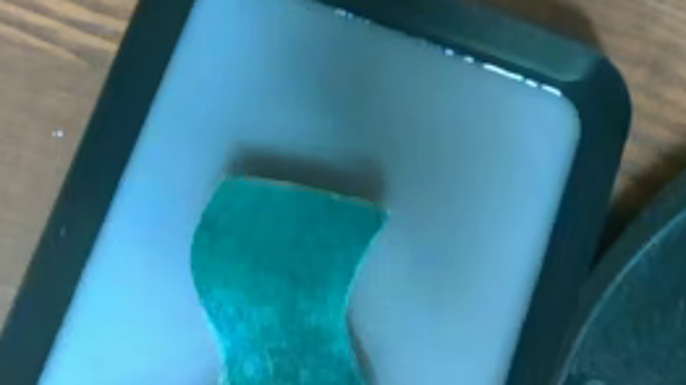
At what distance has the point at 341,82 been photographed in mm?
355

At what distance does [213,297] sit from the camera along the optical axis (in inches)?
12.49

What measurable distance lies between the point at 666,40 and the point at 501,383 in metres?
0.168

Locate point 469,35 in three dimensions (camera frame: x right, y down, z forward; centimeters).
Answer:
(5.4, -6.6, 35.1)

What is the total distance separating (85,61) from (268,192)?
9.8 cm

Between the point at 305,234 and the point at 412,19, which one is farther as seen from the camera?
the point at 412,19

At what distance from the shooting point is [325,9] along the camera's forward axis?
359mm

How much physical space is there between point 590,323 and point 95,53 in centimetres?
22.8

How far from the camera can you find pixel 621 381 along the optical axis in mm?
341

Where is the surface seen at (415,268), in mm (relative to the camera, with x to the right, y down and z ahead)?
(30, 31, 345)

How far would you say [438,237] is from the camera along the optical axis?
347 millimetres

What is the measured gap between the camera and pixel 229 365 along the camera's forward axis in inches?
12.43

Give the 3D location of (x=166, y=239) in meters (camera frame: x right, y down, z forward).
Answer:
(-0.067, 0.018, 0.344)

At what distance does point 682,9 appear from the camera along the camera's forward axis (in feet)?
1.205

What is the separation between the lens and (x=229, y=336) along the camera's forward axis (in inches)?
12.49

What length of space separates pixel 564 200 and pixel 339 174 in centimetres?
9.5

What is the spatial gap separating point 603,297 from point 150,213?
18.6cm

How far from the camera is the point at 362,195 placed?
34.9 centimetres

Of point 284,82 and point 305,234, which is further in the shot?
point 284,82

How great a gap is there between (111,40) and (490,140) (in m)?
0.159
